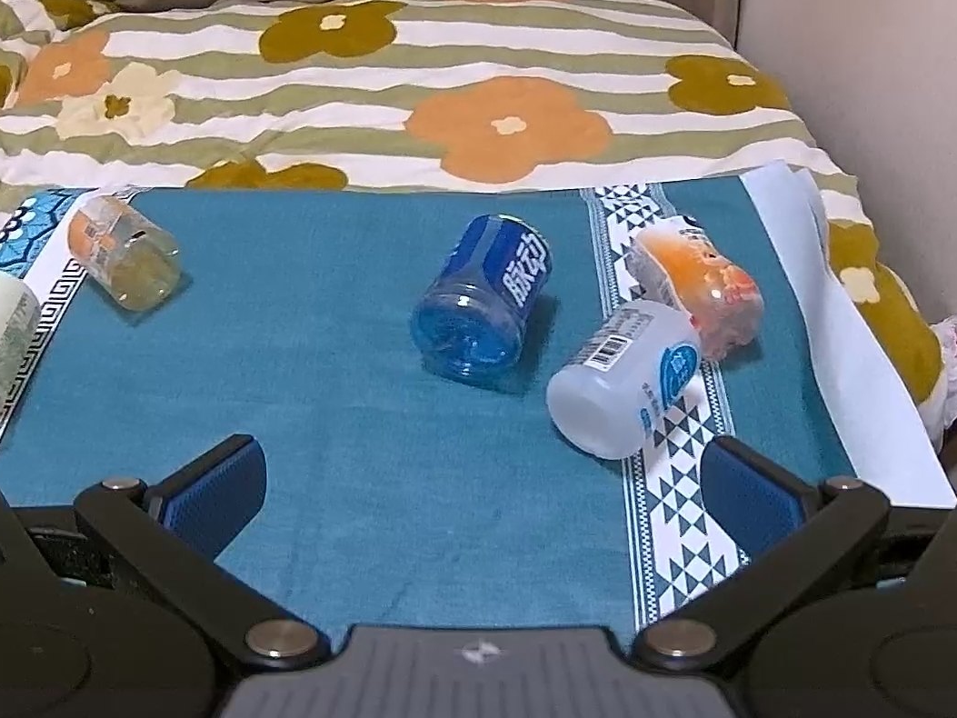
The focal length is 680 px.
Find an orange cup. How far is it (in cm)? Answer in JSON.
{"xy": [696, 282], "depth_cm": 39.6}
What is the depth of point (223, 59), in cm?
114.8
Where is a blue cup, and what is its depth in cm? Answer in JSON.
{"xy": [483, 300], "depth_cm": 37.4}
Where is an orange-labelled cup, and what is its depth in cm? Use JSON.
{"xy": [124, 254], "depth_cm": 41.1}
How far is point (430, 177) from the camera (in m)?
0.89
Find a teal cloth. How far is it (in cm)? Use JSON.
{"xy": [305, 377], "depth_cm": 41.0}
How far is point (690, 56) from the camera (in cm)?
115.8
